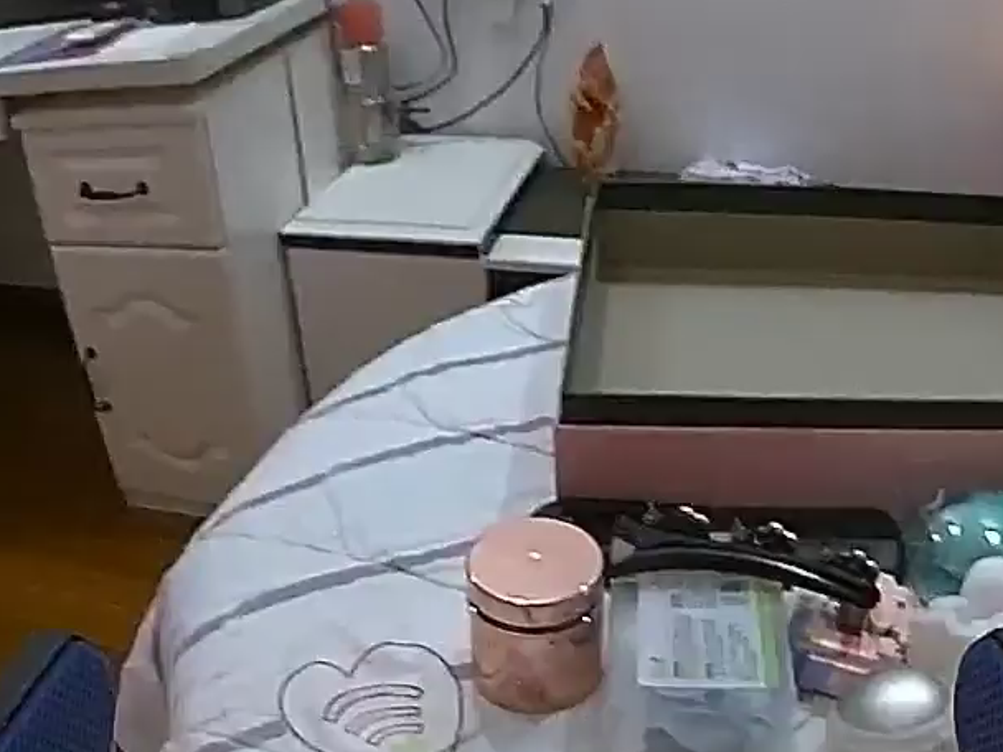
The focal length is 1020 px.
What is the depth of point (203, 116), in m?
1.20
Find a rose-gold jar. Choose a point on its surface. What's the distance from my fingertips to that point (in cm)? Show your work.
Where the fingertips would meet: pixel (525, 608), depth ≈ 13.1 cm
Rose-gold jar: pixel (535, 578), depth ≈ 32.3 cm
Ahead = object depth - fingertip depth = 32.3 - 13.1 = 19.2 cm
Right of the fingertips ≈ 0.3 cm
Down from the fingertips ≈ 4.1 cm
Total distance = √(ahead² + right² + down²) = √(19.2² + 0.3² + 4.1²) = 19.6 cm
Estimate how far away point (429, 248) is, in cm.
139.0
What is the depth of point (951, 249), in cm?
58.7
